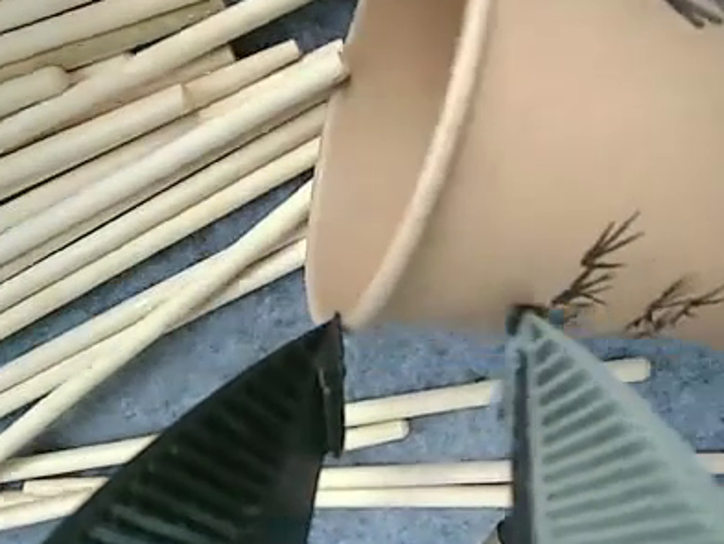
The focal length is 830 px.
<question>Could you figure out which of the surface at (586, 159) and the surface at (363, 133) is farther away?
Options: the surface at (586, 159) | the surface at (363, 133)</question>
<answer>the surface at (363, 133)</answer>
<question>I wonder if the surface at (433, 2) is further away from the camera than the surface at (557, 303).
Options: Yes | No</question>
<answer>Yes</answer>
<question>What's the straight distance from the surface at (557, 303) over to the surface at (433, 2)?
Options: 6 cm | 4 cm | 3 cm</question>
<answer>6 cm</answer>
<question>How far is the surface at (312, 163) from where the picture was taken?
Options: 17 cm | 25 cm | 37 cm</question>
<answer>17 cm</answer>
